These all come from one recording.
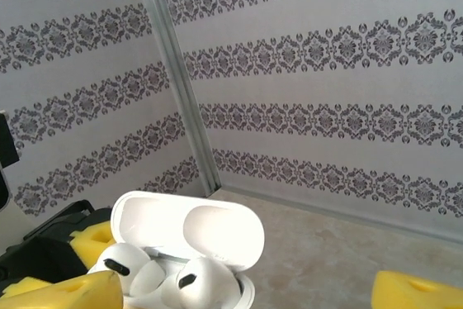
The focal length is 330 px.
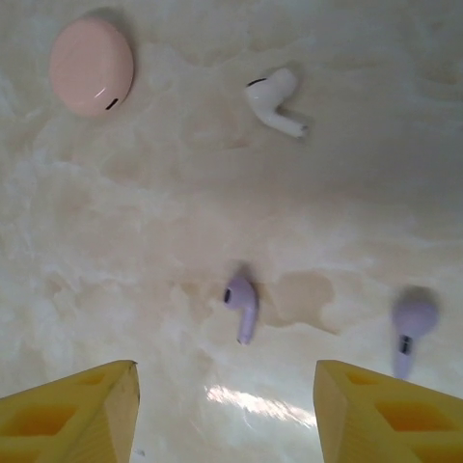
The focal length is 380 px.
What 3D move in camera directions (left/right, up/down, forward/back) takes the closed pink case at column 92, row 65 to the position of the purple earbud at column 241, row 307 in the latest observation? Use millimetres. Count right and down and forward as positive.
74, 119, -11
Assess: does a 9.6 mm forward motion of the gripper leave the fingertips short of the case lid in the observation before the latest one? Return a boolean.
True
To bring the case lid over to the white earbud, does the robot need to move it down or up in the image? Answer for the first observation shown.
down
